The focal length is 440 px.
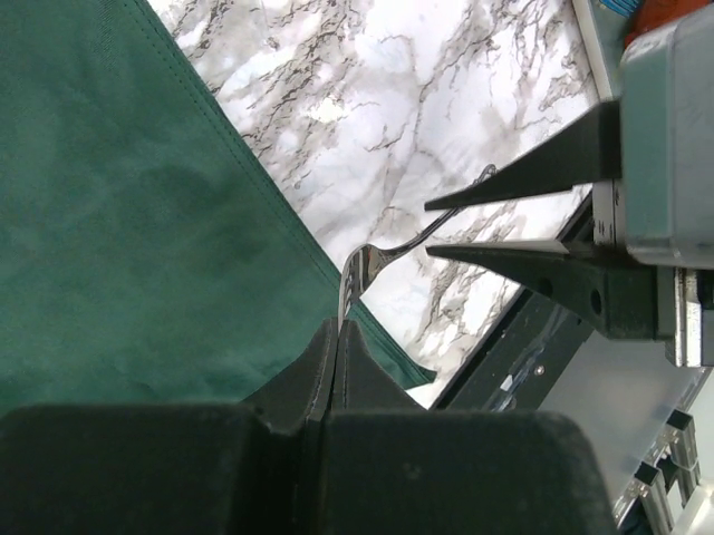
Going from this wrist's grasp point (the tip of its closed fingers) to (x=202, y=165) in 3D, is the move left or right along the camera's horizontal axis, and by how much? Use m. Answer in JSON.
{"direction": "left", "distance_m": 0.068}

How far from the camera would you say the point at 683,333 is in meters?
0.123

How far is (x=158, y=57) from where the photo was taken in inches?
7.25

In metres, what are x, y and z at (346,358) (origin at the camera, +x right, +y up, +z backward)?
(-0.003, -0.021, -0.106)

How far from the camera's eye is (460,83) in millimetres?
287

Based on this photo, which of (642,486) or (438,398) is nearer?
(438,398)

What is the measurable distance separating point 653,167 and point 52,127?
205mm

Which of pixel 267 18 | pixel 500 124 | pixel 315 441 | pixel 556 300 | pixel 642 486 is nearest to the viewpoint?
pixel 315 441

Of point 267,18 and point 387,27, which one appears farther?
point 387,27

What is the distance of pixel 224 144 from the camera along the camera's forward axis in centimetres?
20.8

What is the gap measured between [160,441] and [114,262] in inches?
7.41

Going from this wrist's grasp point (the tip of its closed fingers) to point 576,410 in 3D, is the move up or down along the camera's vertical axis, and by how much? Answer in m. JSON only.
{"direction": "down", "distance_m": 0.144}

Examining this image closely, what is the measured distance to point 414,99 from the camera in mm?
270

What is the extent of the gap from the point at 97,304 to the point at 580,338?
45.5 centimetres

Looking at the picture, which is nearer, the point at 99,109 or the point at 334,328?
the point at 334,328

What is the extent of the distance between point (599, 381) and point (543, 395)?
0.124 metres

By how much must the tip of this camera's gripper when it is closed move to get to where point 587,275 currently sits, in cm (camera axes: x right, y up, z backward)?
(7.9, 1.8, 1.1)

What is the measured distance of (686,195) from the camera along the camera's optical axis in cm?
10.0

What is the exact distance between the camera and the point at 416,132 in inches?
10.89

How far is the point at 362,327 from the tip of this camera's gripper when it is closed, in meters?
0.137

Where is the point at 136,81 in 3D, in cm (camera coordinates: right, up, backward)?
(-9.4, 8.0, -18.2)

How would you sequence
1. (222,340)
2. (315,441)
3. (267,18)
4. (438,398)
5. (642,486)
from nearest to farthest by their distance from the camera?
(315,441) → (267,18) → (222,340) → (438,398) → (642,486)

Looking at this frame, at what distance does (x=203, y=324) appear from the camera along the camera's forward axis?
0.225 meters

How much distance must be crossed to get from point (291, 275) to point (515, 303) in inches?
8.99

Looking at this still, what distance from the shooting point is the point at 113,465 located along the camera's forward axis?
0.103ft

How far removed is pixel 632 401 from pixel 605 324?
598mm

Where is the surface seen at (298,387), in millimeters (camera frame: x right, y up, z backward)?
(-12, -23, -87)
